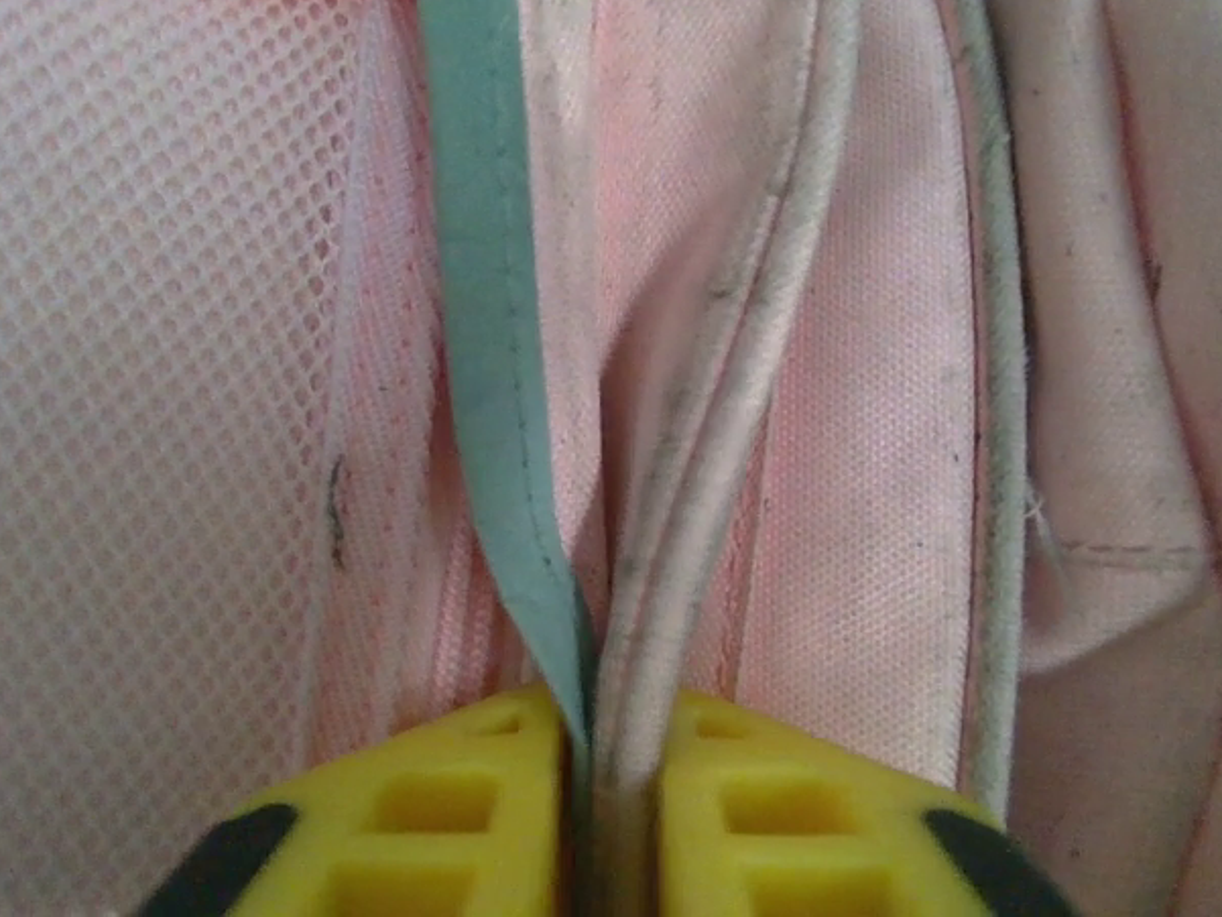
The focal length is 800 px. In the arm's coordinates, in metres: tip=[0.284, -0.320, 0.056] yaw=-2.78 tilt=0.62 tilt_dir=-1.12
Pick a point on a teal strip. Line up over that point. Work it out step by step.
Teal strip: pixel (486, 308)
Going straight down, the gripper lands at: (609, 727)
Offset right in the image ~ -0.009 m
Offset up in the image ~ 0.041 m
Image right, in the arm's axes = (cos(yaw), sin(yaw)) = (cos(-2.78), sin(-2.78)) = (-0.935, -0.354)
Image up, in the arm's axes = (-sin(yaw), cos(yaw)) = (0.354, -0.935)
Move = offset right * image right + offset up * image up = -0.009 * (-0.935, -0.354) + 0.041 * (0.354, -0.935) = (0.023, -0.035) m
Target = tip + move = (0.284, -0.320) + (0.023, -0.035) = (0.307, -0.355) m
Length of the move = sqrt(0.023**2 + (-0.035)**2) = 0.042 m
Lined up already (within 0.02 m)? 0.042 >= 0.02, so no
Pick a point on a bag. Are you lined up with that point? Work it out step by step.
Bag: pixel (861, 346)
Going straight down, the gripper lands at: (609, 727)
Offset right in the image ~ 0.028 m
Offset up in the image ~ 0.042 m
Image right, in the arm's axes = (cos(yaw), sin(yaw)) = (cos(-2.78), sin(-2.78)) = (-0.935, -0.354)
Image up, in the arm's axes = (-sin(yaw), cos(yaw)) = (0.354, -0.935)
Move = offset right * image right + offset up * image up = 0.028 * (-0.935, -0.354) + 0.042 * (0.354, -0.935) = (-0.011, -0.049) m
Target = tip + move = (0.284, -0.320) + (-0.011, -0.049) = (0.273, -0.369) m
Length of the move = sqrt((-0.011)**2 + (-0.049)**2) = 0.050 m
Lined up (within 0.02 m)? 0.050 >= 0.02, so no
